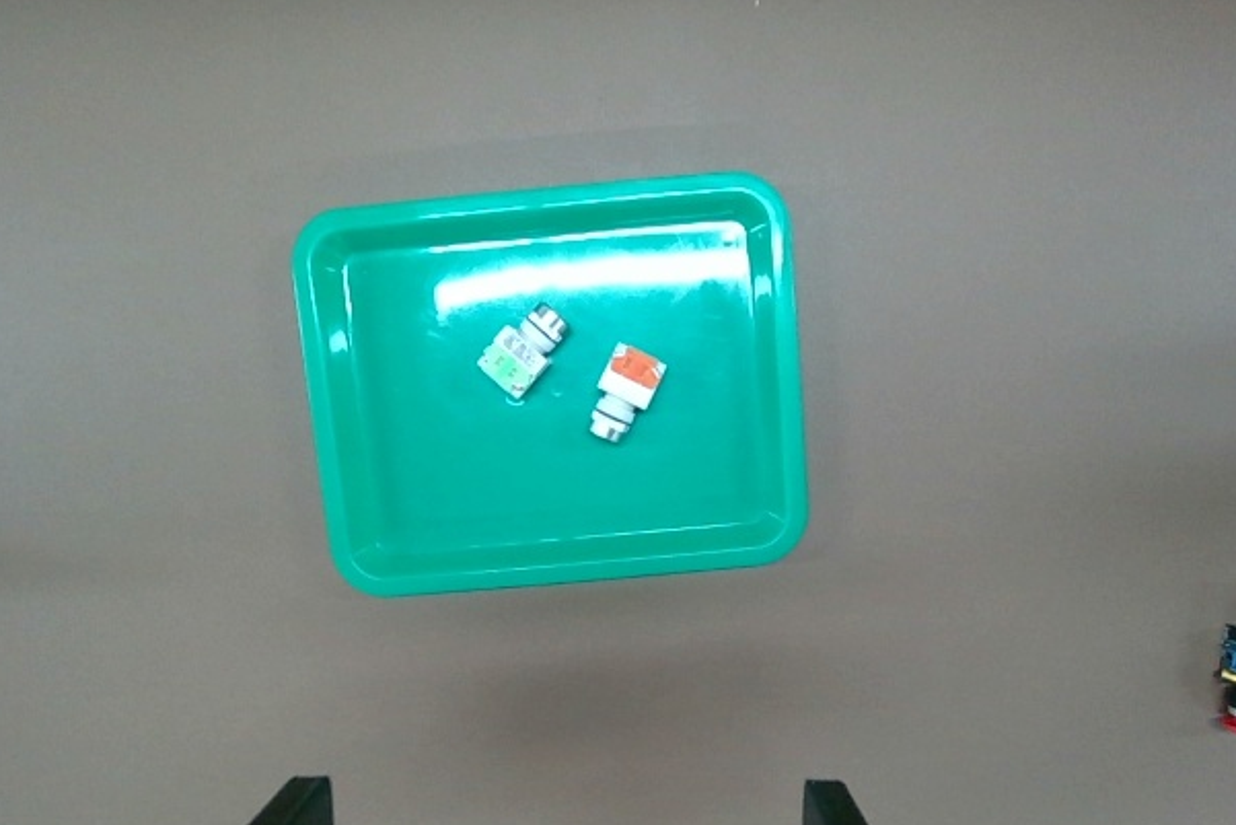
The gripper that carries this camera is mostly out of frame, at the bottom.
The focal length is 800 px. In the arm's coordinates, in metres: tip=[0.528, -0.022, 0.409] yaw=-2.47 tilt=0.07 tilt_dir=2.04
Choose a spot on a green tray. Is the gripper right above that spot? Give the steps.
Green tray: at (461, 486)
Where the gripper would land: (615, 493)
Error right in the picture ≈ -0.110 m
Error up in the picture ≈ 0.007 m
Picture right, in the arm's axes = (cos(yaw), sin(yaw)) = (cos(-2.47), sin(-2.47)) = (-0.783, -0.622)
Picture up, in the arm's axes = (-sin(yaw), cos(yaw)) = (0.622, -0.783)
Move = error right · picture right + error up · picture up = -0.110 · (-0.783, -0.622) + 0.007 · (0.622, -0.783) = (0.090, 0.063) m
Target = tip + move = (0.528, -0.022) + (0.090, 0.063) = (0.618, 0.041) m
Length of the move = √(0.090² + 0.063²) = 0.110 m
Lined up (within 0.02 m)? 0.110 ≥ 0.02, so no
